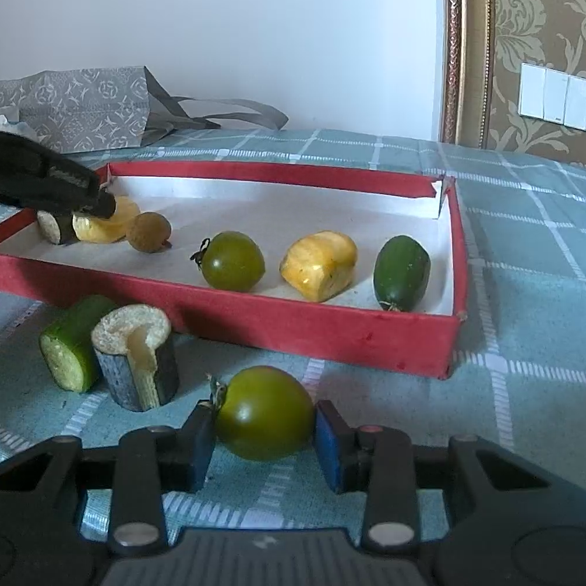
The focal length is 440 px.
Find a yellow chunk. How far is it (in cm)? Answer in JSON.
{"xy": [321, 264], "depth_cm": 23.5}
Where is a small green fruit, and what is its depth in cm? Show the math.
Location: (401, 271)
Opposite edges: (374, 268), (429, 279)
Size in the image = √((429 − 374)² + (279 − 268)²) = 56 px
Real size ≈ 3.0 cm
Distance = focal length × real size ÷ size in the image = 440 × 3.0 ÷ 56 = 23.6 cm
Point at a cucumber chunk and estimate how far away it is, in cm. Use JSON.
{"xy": [70, 343], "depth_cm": 17.9}
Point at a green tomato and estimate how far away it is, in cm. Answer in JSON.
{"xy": [264, 422], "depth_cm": 12.7}
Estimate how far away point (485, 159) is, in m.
0.508
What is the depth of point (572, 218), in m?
0.347
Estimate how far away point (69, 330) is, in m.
0.184
